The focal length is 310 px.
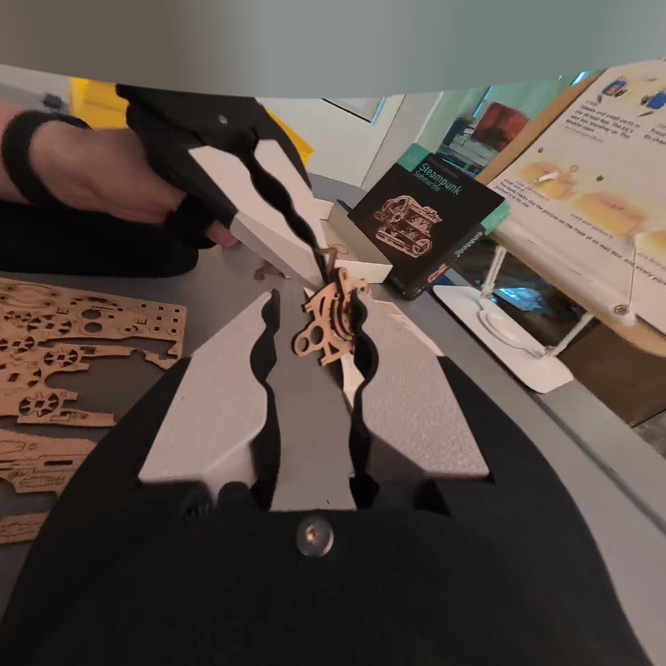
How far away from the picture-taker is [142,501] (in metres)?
0.059

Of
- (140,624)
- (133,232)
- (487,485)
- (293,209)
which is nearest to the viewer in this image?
(140,624)

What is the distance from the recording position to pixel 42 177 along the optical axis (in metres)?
0.198

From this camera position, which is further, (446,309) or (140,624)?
(446,309)

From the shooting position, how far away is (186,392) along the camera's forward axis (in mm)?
81

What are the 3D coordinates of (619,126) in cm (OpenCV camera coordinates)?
(34.7, -25.2, 38.4)

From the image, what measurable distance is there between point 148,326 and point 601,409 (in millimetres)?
610

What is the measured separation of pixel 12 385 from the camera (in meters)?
0.167

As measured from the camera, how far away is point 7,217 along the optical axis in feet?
0.756

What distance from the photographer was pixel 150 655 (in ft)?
0.132

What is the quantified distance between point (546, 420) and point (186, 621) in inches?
17.89

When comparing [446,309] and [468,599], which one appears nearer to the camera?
[468,599]

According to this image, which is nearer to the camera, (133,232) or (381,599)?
(381,599)

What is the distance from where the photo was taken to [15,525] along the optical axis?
13.4 cm

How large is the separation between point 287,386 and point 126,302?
5.67 inches

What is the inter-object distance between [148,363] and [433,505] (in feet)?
0.694

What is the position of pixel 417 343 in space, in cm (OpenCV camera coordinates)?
(2.6, 0.3, 10.1)

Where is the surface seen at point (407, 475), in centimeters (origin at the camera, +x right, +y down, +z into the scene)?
(1.5, 2.9, 6.7)

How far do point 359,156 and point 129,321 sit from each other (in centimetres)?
367.7

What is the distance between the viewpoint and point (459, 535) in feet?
0.173

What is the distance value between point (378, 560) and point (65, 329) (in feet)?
0.800

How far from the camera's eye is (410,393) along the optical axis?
8.3cm

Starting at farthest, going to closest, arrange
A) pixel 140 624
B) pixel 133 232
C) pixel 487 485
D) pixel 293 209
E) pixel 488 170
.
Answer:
pixel 488 170 → pixel 133 232 → pixel 293 209 → pixel 487 485 → pixel 140 624
